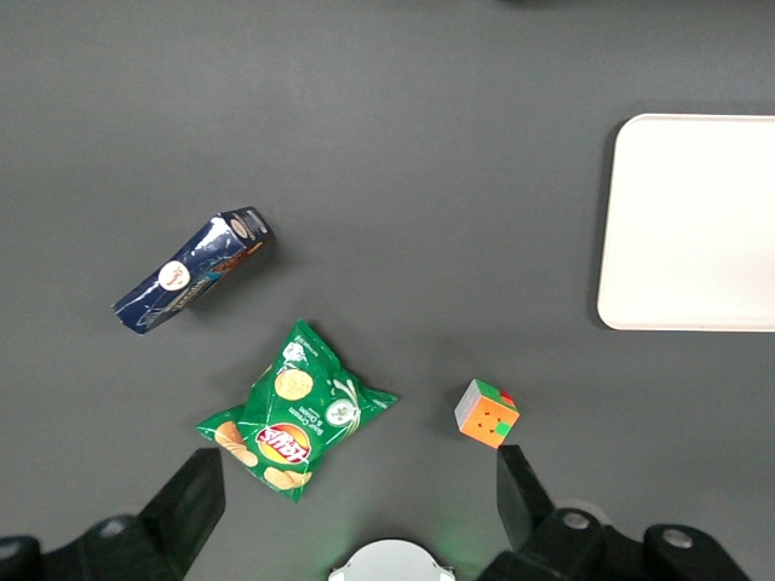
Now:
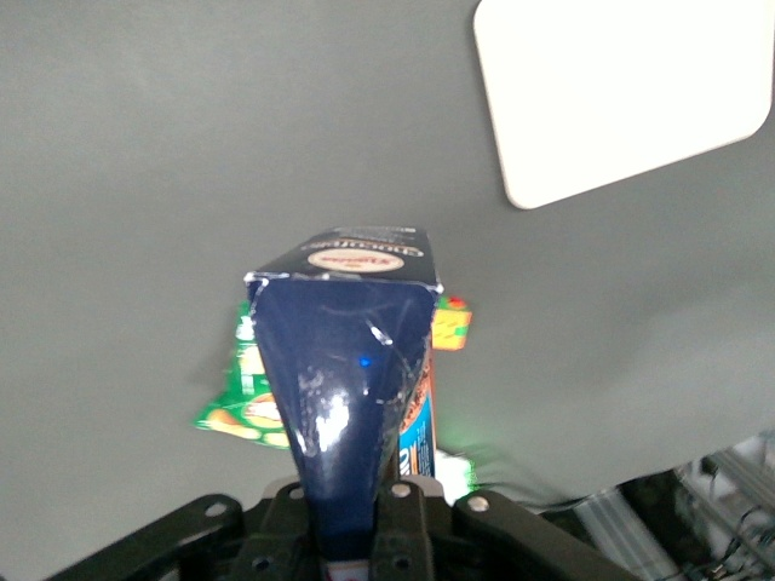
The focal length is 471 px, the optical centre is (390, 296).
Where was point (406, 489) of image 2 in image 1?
on the gripper
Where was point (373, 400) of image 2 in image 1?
moved
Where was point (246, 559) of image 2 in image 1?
on the gripper
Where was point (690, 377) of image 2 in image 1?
out of view
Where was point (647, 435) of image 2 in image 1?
out of view
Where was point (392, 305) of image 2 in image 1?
moved
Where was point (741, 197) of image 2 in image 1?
out of view
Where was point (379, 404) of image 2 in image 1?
moved
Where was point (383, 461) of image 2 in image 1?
on the gripper
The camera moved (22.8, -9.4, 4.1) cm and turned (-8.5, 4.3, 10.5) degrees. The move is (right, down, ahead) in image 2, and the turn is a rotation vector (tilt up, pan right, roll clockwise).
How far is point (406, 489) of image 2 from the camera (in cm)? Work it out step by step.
Same point in image 1: it moves with the camera, so can't triangulate
Depth by eye ≈ 11.6 cm
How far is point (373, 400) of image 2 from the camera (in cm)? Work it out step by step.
Same point in image 1: it moved, so can't triangulate
Depth by eye ≈ 10.1 cm
